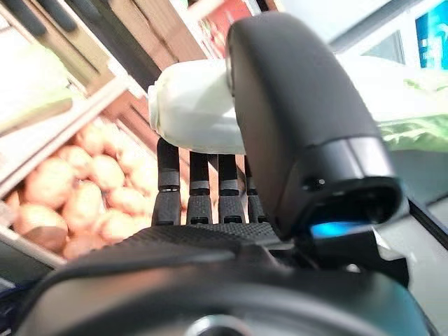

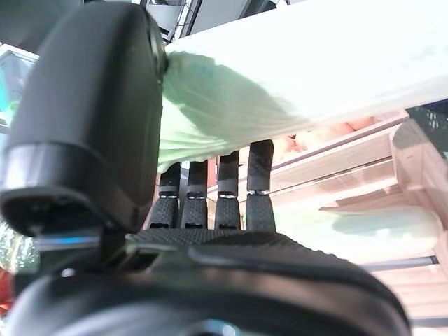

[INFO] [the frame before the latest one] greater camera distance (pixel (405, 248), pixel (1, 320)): Pixel (405, 248)
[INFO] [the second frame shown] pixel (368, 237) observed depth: 11 inches
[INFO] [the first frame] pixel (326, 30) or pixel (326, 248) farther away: Pixel (326, 30)
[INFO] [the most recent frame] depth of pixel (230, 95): 4 inches
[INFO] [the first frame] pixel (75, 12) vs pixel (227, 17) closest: Pixel (75, 12)
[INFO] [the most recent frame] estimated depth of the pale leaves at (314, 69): 4 inches
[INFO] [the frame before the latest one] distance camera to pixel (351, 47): 47 inches
